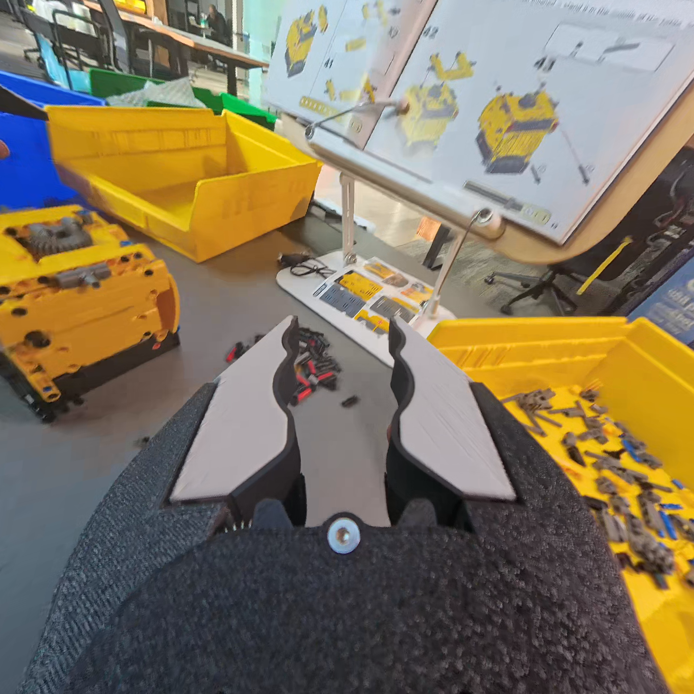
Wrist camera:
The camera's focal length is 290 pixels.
(1) Compute the depth of the surface at 538,268 in camera coordinates.
Solution: Approximately 108 inches.
(2) The surface at 582,86 is how far from the camera?
Solution: Approximately 8 inches.
(3) Give me the depth of the surface at 175,331.
Solution: Approximately 9 inches.
(4) Camera-to-surface at 214,25 range?
Solution: Approximately 189 inches.
(5) Of the surface at 131,430 and the surface at 539,396, which lies nearer to the camera?
Solution: The surface at 131,430.
(6) How long would a straight line from the surface at 582,86 to the surface at 131,430 be?
Solution: Approximately 16 inches.
(7) Estimate the camera's range to the surface at 431,490.
Solution: Approximately 3 inches.
(8) Let me check the distance from the surface at 175,331 to the surface at 539,396.
Solution: Approximately 15 inches.
